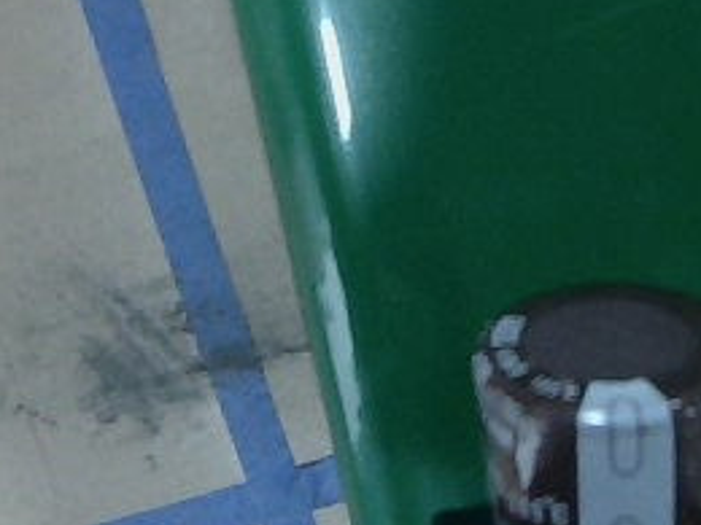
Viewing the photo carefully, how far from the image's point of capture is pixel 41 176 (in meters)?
0.241

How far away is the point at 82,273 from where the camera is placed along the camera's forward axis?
247mm

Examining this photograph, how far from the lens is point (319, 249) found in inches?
6.71

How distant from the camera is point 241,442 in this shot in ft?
0.845

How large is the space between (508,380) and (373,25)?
49 millimetres

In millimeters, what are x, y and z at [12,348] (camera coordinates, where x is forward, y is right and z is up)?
(253, -64, -16)

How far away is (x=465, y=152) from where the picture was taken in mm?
164

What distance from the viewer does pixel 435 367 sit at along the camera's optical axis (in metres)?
0.174

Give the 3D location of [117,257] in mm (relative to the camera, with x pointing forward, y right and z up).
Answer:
(245, -44, 1)

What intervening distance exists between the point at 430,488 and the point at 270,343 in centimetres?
7.6

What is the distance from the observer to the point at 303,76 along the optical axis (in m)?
0.161

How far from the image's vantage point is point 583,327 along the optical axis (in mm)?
147

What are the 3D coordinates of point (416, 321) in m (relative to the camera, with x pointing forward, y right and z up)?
(0.172, 0.009, -0.008)

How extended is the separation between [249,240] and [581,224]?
0.091 m

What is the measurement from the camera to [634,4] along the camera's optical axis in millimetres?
157

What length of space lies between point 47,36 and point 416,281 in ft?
0.323

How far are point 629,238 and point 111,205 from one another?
0.111 meters
